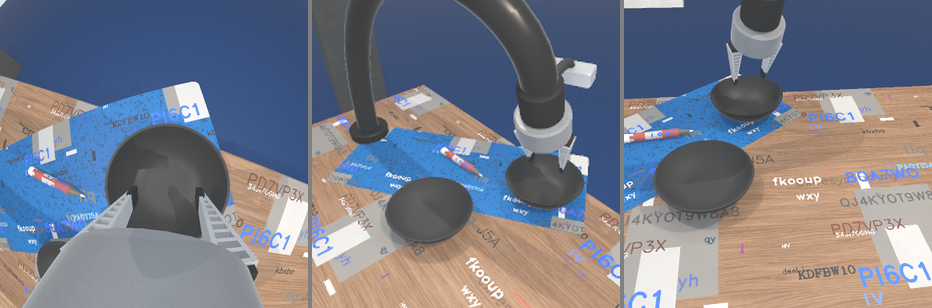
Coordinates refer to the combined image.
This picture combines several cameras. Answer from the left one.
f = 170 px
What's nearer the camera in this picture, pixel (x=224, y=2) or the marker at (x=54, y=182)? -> Looks like the marker at (x=54, y=182).
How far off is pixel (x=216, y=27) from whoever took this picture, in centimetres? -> I'd say 88.8 centimetres.
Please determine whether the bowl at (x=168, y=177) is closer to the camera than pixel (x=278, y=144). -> Yes.
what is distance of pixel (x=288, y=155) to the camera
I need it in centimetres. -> That's 74.0 centimetres.
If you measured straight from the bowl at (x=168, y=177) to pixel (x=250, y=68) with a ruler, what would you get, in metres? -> My estimate is 0.971 metres.
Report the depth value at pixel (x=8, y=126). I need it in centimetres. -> Its depth is about 28.2 centimetres.
